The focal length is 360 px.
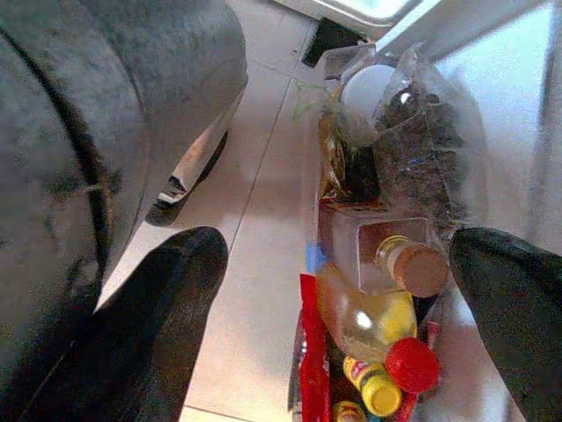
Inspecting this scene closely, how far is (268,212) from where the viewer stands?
615 millimetres

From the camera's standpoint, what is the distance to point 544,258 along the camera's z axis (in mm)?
72

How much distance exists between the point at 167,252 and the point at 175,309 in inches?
0.62

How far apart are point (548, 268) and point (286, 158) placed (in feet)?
1.814

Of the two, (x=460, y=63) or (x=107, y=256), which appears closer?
(x=107, y=256)

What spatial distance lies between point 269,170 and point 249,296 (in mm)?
214

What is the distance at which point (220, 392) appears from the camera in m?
0.592

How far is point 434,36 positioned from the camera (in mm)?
319

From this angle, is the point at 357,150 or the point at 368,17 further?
the point at 368,17

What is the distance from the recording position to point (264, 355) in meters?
0.596

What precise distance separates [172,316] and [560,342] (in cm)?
6.9

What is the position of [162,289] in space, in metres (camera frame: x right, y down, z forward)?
(-0.022, 0.016, 0.067)

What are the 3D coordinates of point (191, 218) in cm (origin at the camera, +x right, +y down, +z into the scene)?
(-14.9, 2.0, 59.8)

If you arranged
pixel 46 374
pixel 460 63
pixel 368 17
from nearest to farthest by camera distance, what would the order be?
pixel 46 374 → pixel 460 63 → pixel 368 17

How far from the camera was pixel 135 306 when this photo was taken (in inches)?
2.50

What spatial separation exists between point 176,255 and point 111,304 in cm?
1.6

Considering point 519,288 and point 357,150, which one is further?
point 357,150

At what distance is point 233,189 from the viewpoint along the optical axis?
0.608m

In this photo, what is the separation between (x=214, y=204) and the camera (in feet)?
1.983

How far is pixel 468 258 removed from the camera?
91mm

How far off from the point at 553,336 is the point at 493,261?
0.020 meters

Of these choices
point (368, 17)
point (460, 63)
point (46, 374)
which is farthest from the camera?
point (368, 17)

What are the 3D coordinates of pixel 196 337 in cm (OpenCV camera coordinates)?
(-1.8, 2.8, 7.6)
